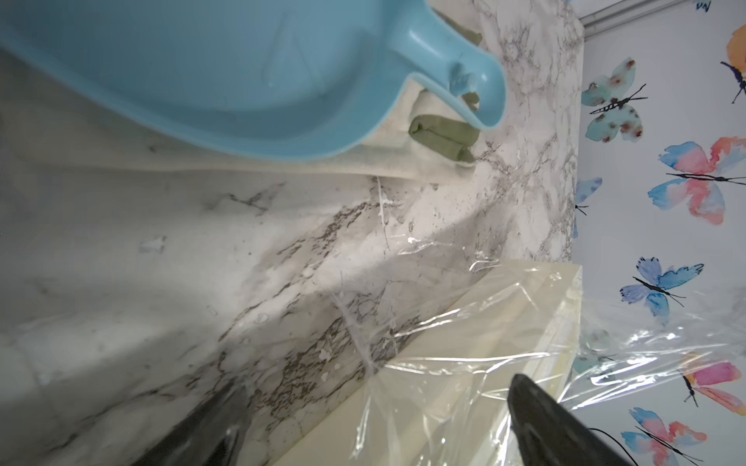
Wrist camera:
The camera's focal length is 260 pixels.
In the image seen by the wrist camera, must the arm shift upward or downward to aim at the blue scoop? -> Up.
Could you work out how far sideways the hand has to go to line up with the blue scoop? -> 4.0cm left.
Depth to the blue scoop, please. -> 10.6cm.
